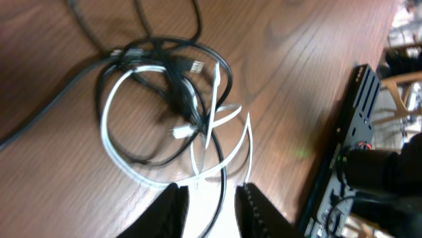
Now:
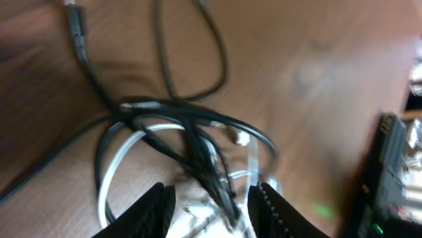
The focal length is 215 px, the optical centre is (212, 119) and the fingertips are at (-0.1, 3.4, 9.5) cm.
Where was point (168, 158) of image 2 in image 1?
[155, 95]
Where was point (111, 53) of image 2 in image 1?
[100, 10]
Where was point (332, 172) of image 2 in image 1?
[306, 116]
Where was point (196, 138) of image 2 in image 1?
[175, 75]
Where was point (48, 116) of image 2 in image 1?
[54, 61]
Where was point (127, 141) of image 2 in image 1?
[119, 79]
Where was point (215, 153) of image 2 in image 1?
[194, 92]
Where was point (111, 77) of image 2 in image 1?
[102, 31]
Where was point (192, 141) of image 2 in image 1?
[172, 79]
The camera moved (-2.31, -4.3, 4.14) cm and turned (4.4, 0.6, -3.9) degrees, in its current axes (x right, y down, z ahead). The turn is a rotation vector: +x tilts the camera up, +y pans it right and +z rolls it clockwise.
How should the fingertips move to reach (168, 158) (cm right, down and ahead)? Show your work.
Same point in image 1: (155, 95)
Lens distortion: small
With the camera's turn undone = (155, 95) rotated by (-4.4, -0.6, 3.9) degrees = (154, 108)
Disparity in y = 108 - 158 = -50 px
Pixels from centre = 108 - 119 = -11 px
Depth = (focal length · move down - pixels from centre · move ahead) / disparity = (215 · (-4.3) - (-11) · 4.14) / (-50) = (-924.5 - (-45.54)) / (-50) = -878.96 / (-50) = 17.6 cm
Right of the camera = (x - centre x) · depth / focal length = (168 - 212) · 17.6 / 215 = -3.6 cm
Down from the camera = (y - centre y) · depth / focal length = (158 - 119) · 17.6 / 215 = 3.2 cm
Offset = (right, down, depth) - fingertips = (-3.6, 3.2, 17.6) - (-0.1, 3.4, 9.5) = (-3.5, -0.2, 8.1) cm
Between the fingers? no
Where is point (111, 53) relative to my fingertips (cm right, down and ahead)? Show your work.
Same point in image 1: (100, 10)
Lens distortion: small
With the camera's turn undone = (100, 10) rotated by (-4.4, -0.6, 3.9) degrees = (108, 22)
Disparity in y = 22 - 53 = -31 px
Pixels from centre = 22 - 119 = -97 px
Depth = (focal length · move down - pixels from centre · move ahead) / disparity = (215 · (-4.3) - (-97) · 4.14) / (-31) = (-924.5 - (-401.58)) / (-31) = -522.92 / (-31) = 16.9 cm
Right of the camera = (x - centre x) · depth / focal length = (111 - 212) · 16.9 / 215 = -7.9 cm
Down from the camera = (y - centre y) · depth / focal length = (53 - 119) · 16.9 / 215 = -5.2 cm
Offset = (right, down, depth) - fingertips = (-7.9, -5.2, 16.9) - (-0.1, 3.4, 9.5) = (-7.8, -8.6, 7.4) cm
Between the fingers? no
